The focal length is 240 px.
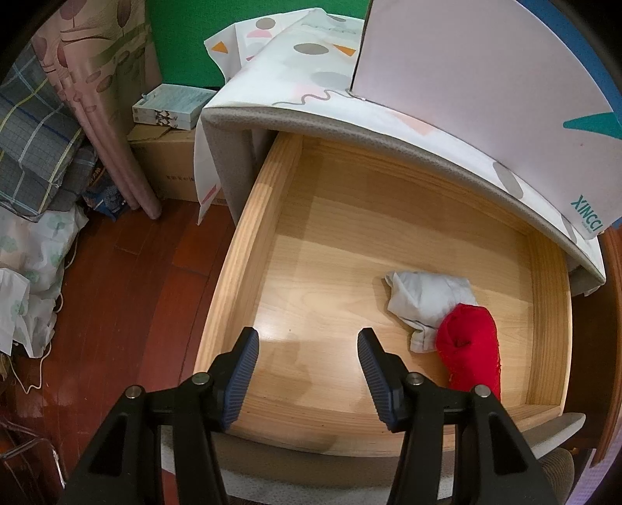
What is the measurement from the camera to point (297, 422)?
124mm

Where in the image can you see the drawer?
[350,249]

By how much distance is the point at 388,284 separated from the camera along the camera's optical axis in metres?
0.22

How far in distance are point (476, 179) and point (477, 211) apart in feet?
0.71

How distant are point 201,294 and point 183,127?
0.37m

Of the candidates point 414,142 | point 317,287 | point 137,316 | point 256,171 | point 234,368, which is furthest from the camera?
point 137,316

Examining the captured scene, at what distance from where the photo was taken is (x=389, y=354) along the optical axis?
8.9cm

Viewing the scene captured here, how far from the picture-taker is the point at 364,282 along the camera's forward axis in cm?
22.0

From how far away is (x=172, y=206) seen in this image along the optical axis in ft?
1.86

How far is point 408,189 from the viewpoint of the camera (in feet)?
0.86

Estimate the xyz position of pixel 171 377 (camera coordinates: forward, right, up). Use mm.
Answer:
(429, -304, -248)

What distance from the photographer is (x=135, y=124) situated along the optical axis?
0.38m

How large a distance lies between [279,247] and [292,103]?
13.6cm

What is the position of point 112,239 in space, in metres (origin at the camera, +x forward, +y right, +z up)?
(0.521, -0.566, 0.079)

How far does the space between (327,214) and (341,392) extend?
0.17 m

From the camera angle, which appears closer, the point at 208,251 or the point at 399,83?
the point at 399,83

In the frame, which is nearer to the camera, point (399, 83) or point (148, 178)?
point (399, 83)

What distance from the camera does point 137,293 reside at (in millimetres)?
484
